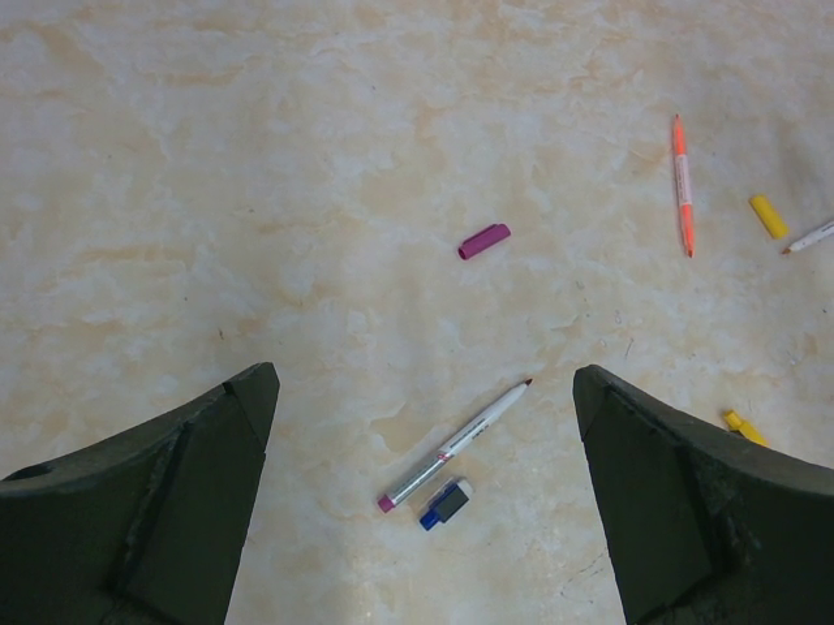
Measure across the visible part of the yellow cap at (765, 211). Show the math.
True span ≈ 4.3 cm
Edges: (754, 195), (783, 236)
Span in pixels = √((783 − 754)² + (236 − 195)²) = 50 px
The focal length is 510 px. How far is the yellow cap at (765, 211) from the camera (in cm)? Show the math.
Distance = focal length × true span ÷ span in pixels = 510 × 4.3 ÷ 50 = 43.9 cm
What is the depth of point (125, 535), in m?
0.07
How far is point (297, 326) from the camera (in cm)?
34.7
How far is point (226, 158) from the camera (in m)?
0.37
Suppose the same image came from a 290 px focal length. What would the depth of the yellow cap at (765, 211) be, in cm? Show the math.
Distance = focal length × true span ÷ span in pixels = 290 × 4.3 ÷ 50 = 24.9 cm
